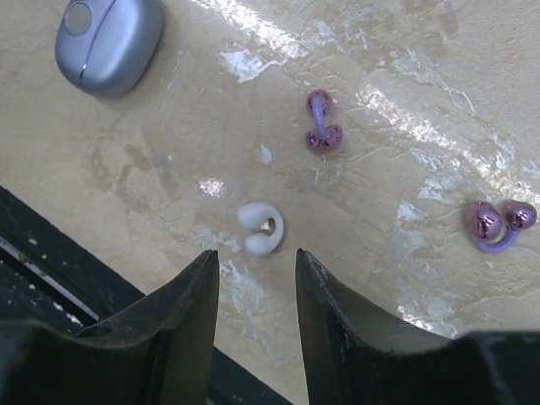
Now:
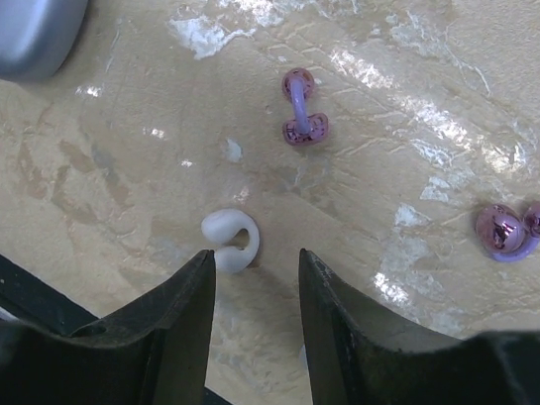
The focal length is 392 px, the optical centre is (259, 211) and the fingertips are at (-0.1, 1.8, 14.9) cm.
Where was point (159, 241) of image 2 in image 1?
[200, 228]
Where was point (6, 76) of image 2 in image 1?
[92, 92]
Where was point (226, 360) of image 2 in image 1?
[250, 335]
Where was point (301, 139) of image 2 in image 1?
[320, 144]
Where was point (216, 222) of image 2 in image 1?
[248, 213]
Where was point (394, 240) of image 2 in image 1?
[396, 232]
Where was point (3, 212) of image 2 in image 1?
[75, 201]
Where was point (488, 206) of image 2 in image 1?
[474, 203]
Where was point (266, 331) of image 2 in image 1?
[286, 309]
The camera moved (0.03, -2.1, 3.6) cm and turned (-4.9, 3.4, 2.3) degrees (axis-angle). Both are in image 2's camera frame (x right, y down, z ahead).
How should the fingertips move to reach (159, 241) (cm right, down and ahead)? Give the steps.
Match in image 1: (200, 228)
Lens distortion: small
Without the rotation = (200, 228) rotated by (4.9, -3.4, -2.3) degrees = (176, 197)
Parallax in y = 197 − 241 = -44 px
Pixels from centre = 197 − 211 = -14 px
Depth = (focal length × move down − pixels from centre × move ahead) ÷ parallax = (392 × (-2.1) − (-14) × 3.6) ÷ (-44) = (-823.2 − (-50.4)) ÷ (-44) = -772.8 ÷ (-44) = 17.6 cm
Right of the camera = (x − centre x) × depth ÷ focal length = (159 − 259) × 17.6 ÷ 392 = -4.5 cm
Down from the camera = (y − centre y) × depth ÷ focal length = (241 − 211) × 17.6 ÷ 392 = 1.3 cm
From the fingertips = (right, down, depth) − fingertips = (-4.5, 1.3, 17.6) − (-0.1, 1.8, 14.9) = (-4.4, -0.5, 2.7) cm
Between the fingers? no
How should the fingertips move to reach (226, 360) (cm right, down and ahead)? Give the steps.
Match in image 1: (250, 335)
Lens distortion: small
Without the rotation = (250, 335) rotated by (4.9, -3.4, -2.3) degrees = (231, 300)
Parallax in y = 300 − 360 = -60 px
Pixels from centre = 300 − 211 = 89 px
Depth = (focal length × move down − pixels from centre × move ahead) ÷ parallax = (392 × (-2.1) − 89 × 3.6) ÷ (-60) = (-823.2 − 320.4) ÷ (-60) = -1143.6 ÷ (-60) = 19.1 cm
Right of the camera = (x − centre x) × depth ÷ focal length = (226 − 259) × 19.1 ÷ 392 = -1.6 cm
Down from the camera = (y − centre y) × depth ÷ focal length = (360 − 211) × 19.1 ÷ 392 = 7.3 cm
From the fingertips = (right, down, depth) − fingertips = (-1.6, 7.3, 19.1) − (-0.1, 1.8, 14.9) = (-1.5, 5.5, 4.2) cm
Between the fingers? no
